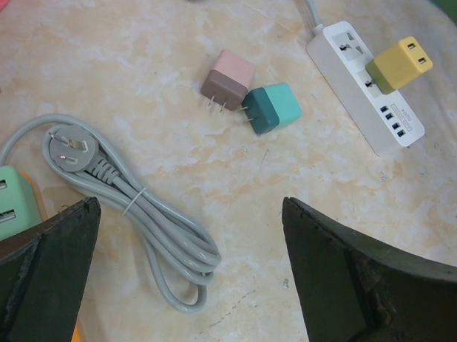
Query: If this picture were projected onto a translucent screen, which side would the teal adapter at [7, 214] be on for someone watching from behind it: left or right?
Result: right
Query: If you nudge a selection box from the teal adapter to the teal plug at [273, 109] on this image using arrow keys, do you press right or left?
Result: right
Query: If a plate must go to the right of both the teal plug at [273, 109] and the yellow plug at [403, 61] in the image, which one must it go beside, the teal plug at [273, 109] or the yellow plug at [403, 61]?
Result: the yellow plug
Query: Plotting raw top-origin pixel (x, y) centers on a standard y-up chart, which point sits nearer the chart's bottom, the teal adapter or the yellow plug at [403, 61]?
Result: the yellow plug
